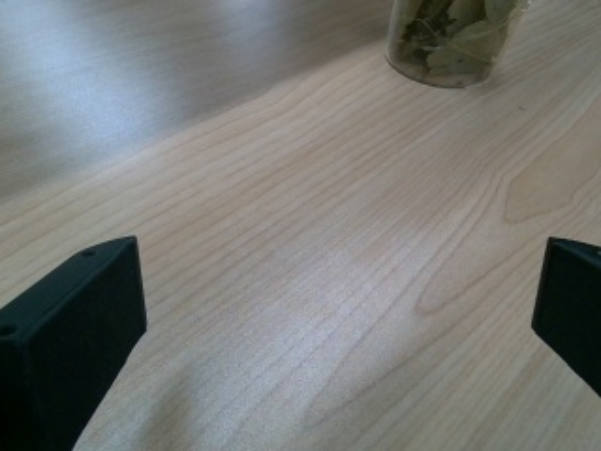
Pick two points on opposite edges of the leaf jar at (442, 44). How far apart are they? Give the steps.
Actual size ≈ 7.0 cm
Edge pixels: (387, 44), (504, 44)
Size in pixels = 504 − 387 = 117 px
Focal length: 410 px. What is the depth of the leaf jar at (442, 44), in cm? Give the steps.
Distance = focal length × actual size / size in pixels = 410 × 7.0 / 117 = 24.5 cm
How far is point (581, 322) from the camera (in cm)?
8.3
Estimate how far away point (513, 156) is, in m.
0.215
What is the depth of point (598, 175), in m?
0.209
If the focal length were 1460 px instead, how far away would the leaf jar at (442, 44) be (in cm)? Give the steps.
Distance = focal length × actual size / size in pixels = 1460 × 7.0 / 117 = 87.4 cm
